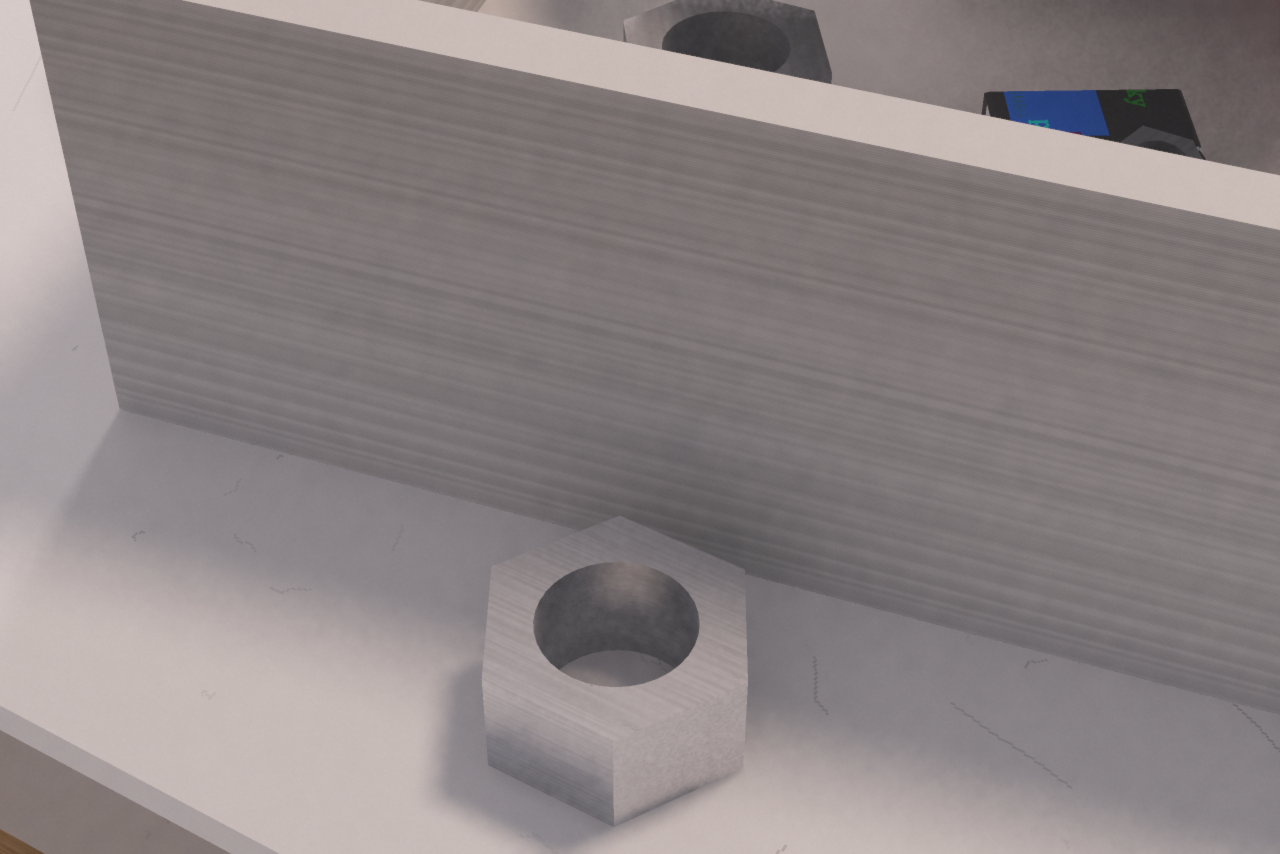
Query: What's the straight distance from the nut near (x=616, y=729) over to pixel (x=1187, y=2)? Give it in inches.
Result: Roughly 8.2 inches in a straight line.
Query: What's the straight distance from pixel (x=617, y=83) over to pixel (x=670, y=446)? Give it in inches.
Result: Roughly 2.2 inches in a straight line.
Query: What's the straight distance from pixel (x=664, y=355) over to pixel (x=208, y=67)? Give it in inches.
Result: Roughly 2.6 inches in a straight line.
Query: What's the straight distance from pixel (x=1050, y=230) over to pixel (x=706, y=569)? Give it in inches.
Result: Roughly 2.5 inches in a straight line.
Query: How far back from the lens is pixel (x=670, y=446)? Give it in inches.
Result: About 11.3 inches from the camera.
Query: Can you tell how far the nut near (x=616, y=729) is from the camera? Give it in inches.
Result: Close to 10.1 inches.
